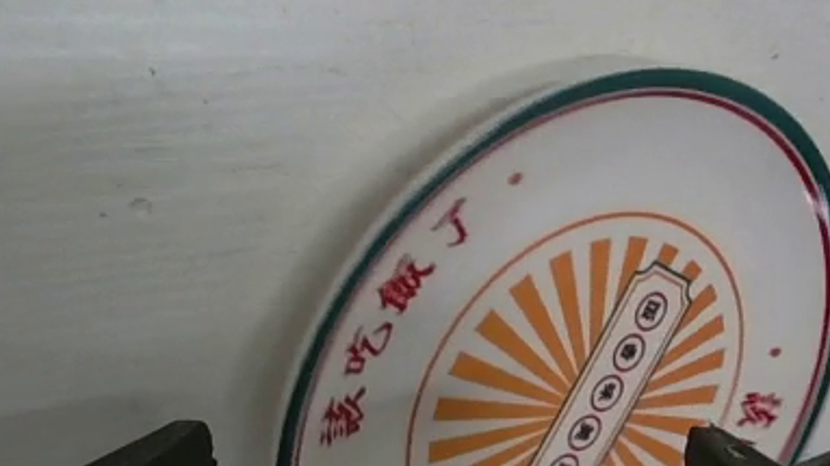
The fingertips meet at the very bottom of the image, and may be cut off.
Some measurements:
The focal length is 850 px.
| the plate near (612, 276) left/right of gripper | right |
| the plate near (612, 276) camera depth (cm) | 22.4 |
